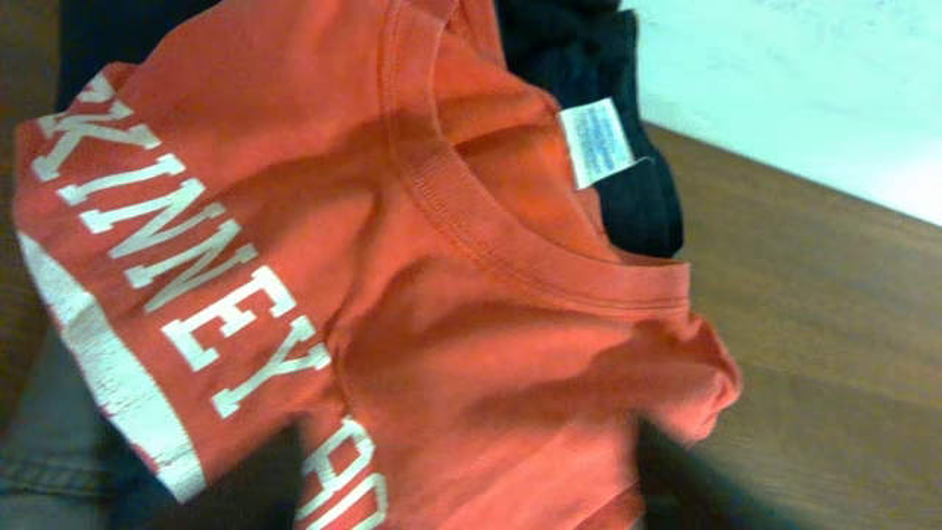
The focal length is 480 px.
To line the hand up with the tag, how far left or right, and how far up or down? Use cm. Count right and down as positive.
+5.7, -2.5
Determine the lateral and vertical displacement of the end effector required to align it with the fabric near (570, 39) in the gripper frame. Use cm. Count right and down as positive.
+4.9, -6.9
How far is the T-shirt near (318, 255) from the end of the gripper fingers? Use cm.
11.6
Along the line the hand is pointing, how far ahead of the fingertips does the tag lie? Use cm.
14.3
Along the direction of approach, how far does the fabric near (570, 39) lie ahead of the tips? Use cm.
18.9
